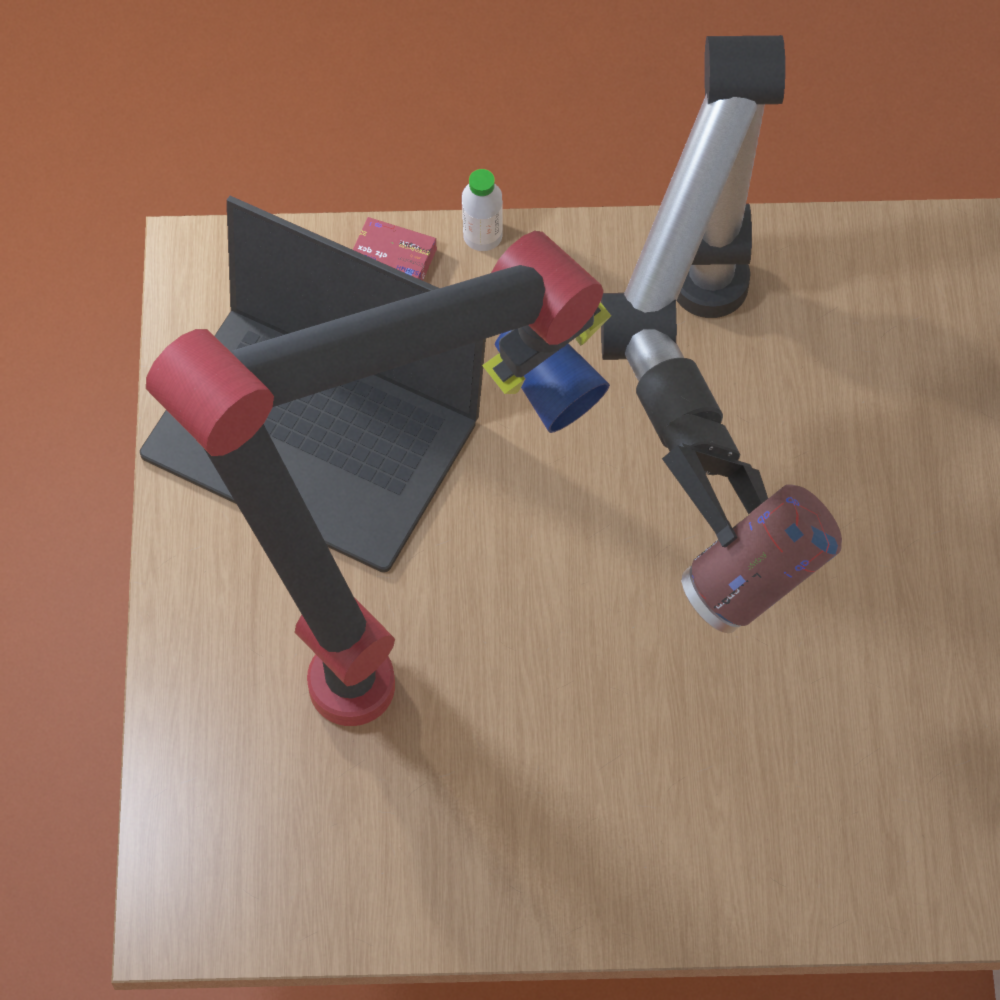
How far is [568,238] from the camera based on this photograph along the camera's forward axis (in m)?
3.21

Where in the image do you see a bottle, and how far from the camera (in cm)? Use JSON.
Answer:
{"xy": [482, 211], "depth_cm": 313.1}

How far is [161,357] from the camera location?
2.19 metres

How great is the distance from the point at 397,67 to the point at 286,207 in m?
0.31

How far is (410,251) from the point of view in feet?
10.41

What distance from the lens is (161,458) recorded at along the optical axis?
3067 mm

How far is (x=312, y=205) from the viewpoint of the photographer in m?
4.03

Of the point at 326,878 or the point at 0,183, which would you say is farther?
the point at 0,183

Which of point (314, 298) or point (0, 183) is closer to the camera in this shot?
point (314, 298)

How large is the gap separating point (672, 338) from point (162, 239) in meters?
0.76

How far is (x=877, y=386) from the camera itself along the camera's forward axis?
10.232ft

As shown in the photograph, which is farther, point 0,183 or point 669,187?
point 0,183

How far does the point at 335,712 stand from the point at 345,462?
1.051ft

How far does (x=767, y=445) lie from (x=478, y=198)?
44.6cm

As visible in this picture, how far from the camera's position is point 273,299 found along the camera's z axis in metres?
3.10

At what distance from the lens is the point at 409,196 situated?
4.04 meters

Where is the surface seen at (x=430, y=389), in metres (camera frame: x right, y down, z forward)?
(-0.081, -0.128, 3.081)

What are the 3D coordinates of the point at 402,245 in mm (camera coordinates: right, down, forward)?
(-117, -305, 3178)
